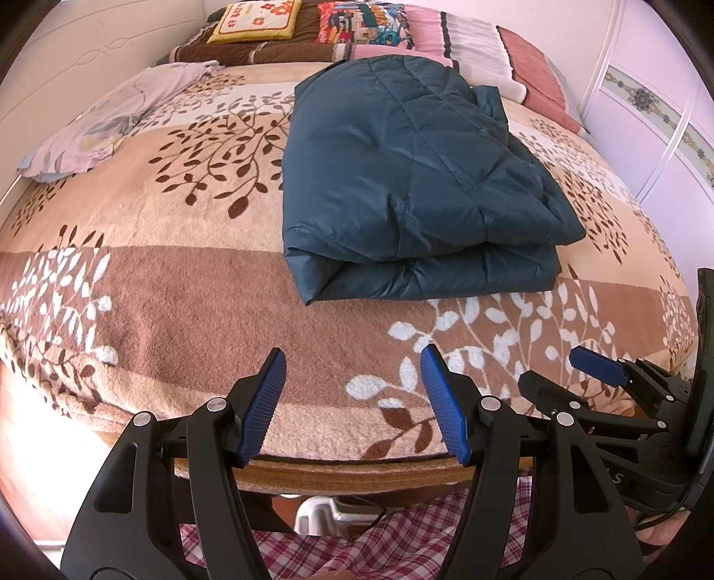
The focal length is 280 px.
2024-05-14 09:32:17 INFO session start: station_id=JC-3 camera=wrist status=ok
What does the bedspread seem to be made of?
It looks like a soft, fuzzy plush fabric.
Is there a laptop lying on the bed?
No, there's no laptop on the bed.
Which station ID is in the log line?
Station JC-3
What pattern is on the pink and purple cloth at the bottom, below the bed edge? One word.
Plaid
the depth at the dark teal quilted jacket at (401, 178)? Roughly is fine.
16 cm, roughly.
